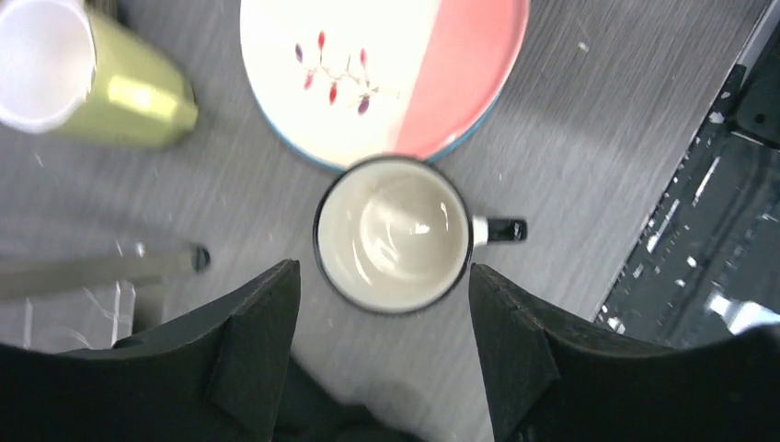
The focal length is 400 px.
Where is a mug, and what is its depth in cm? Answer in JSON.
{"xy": [399, 234], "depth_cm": 24.7}
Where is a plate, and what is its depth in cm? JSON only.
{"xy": [377, 74], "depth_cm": 28.7}
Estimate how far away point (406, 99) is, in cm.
28.2
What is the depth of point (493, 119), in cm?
30.0
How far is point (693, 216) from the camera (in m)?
0.28
